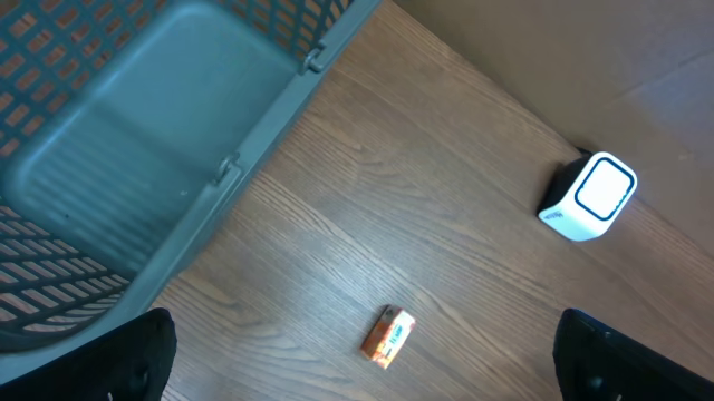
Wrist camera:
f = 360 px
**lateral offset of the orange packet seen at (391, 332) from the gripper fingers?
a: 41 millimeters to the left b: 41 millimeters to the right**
b

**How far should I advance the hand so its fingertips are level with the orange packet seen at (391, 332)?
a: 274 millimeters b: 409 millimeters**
a

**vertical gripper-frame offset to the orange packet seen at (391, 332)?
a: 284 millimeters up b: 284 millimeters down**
b

